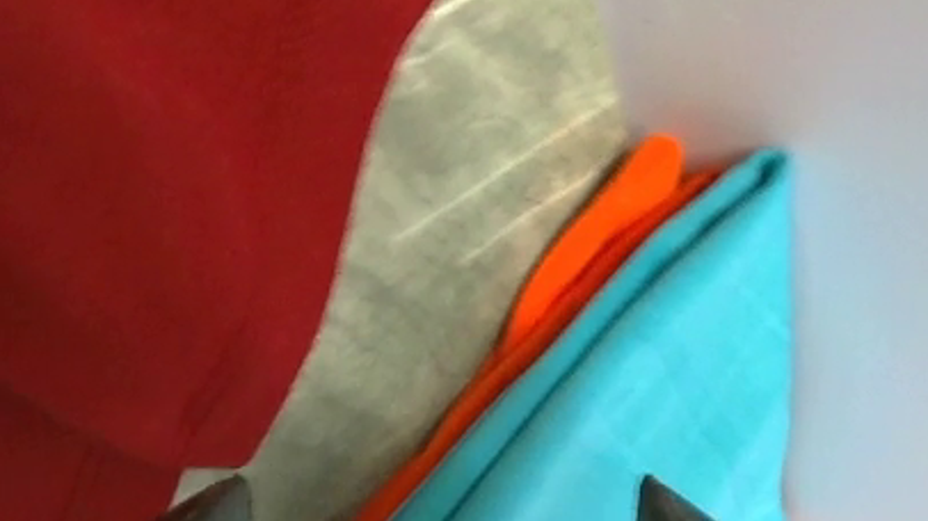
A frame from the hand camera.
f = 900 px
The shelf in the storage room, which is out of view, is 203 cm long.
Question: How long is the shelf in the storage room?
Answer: The shelf in the storage room is 203 cm long.

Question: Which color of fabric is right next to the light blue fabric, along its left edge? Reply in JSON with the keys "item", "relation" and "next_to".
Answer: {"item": "orange fabric", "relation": "next to", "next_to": "light blue fabric"}

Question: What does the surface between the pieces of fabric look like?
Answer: It is a greyish-beige surface with a few pale streaks of reflected light.

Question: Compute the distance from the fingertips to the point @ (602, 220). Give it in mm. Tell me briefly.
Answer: 131 millimetres, roughly.

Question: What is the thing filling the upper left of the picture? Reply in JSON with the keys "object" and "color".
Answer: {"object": "fabric", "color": "red"}

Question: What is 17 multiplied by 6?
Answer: 17 multiplied by 6 is 102.

